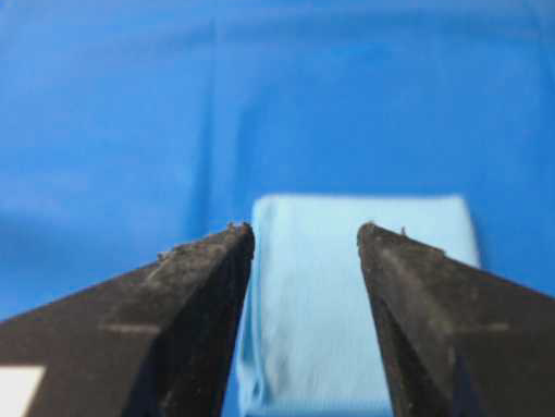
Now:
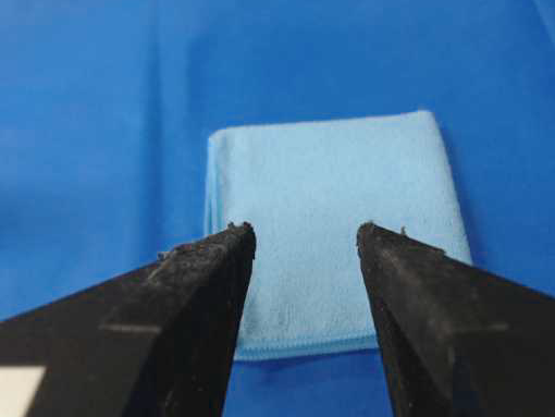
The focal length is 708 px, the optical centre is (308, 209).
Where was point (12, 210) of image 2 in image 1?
[67, 252]
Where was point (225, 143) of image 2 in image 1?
[270, 210]
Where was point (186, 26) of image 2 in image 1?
[240, 93]
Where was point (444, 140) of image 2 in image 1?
[472, 226]
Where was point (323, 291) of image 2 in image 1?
[351, 360]
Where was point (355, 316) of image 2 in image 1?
[378, 386]
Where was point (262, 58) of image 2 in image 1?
[309, 130]
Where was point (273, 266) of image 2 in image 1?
[306, 331]
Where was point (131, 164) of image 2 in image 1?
[179, 220]
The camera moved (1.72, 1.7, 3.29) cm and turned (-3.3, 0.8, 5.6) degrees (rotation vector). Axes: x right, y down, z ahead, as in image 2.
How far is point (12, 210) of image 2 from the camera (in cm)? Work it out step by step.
Match in image 1: (67, 252)
Lens distortion: small
Without the rotation = (67, 252) rotated by (3.3, -0.8, -5.6) degrees = (60, 235)
Disparity in x = 60 - 12 = 48 px
Pixels from centre = 60 - 308 = -248 px
Depth = (focal length * move right - pixels from centre * move ahead) / disparity = (708 * 1.72 - (-248) * 3.29) / 48 = (1217.76 - (-815.92)) / 48 = 2033.68 / 48 = 42.4 cm
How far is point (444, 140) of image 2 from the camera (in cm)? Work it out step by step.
Match in image 1: (472, 226)
Lens distortion: small
Without the rotation = (472, 226) rotated by (3.3, -0.8, -5.6) degrees = (461, 170)
Disparity in y = 170 - 140 = 30 px
Pixels from centre = 170 - 209 = -39 px
Depth = (focal length * move down - pixels from centre * move ahead) / disparity = (708 * 1.7 - (-39) * 3.29) / 30 = (1203.6 - (-128.31)) / 30 = 1331.91 / 30 = 44.4 cm
